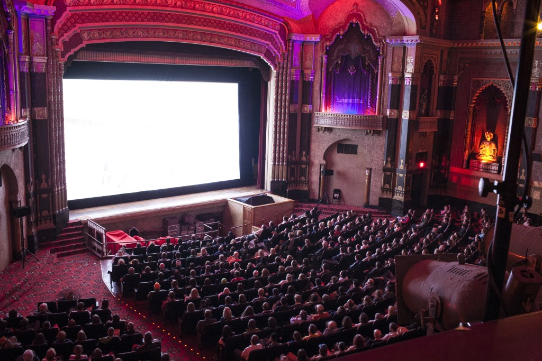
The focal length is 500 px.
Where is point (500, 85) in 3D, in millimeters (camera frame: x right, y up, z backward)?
(9537, 3938, -20609)

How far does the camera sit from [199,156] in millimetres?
21922

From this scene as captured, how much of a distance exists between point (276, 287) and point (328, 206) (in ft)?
35.6

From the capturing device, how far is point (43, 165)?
1574 centimetres

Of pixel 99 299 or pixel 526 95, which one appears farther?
pixel 99 299

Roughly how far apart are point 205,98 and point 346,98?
619 cm

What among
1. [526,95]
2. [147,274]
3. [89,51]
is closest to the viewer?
[526,95]

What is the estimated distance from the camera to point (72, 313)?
9523 mm

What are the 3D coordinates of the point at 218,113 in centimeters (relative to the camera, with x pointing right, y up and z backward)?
(-236, 302, -2225)

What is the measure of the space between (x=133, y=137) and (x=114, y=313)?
979 centimetres

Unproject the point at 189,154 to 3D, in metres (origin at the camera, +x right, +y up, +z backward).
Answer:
(-3.56, 1.13, -21.56)

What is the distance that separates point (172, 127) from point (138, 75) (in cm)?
260

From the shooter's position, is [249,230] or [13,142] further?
[249,230]

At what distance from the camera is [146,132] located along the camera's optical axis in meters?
20.1

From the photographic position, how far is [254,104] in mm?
23516

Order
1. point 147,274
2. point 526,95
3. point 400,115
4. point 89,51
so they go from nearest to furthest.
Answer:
point 526,95
point 147,274
point 89,51
point 400,115

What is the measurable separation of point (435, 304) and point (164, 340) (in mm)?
8327

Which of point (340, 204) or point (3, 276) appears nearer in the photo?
point (3, 276)

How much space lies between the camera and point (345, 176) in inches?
876

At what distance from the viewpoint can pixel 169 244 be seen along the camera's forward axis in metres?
14.6

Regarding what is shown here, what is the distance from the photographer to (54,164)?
52.7 ft

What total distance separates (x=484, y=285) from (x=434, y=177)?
20.6 meters

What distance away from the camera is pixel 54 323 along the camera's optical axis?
9578mm
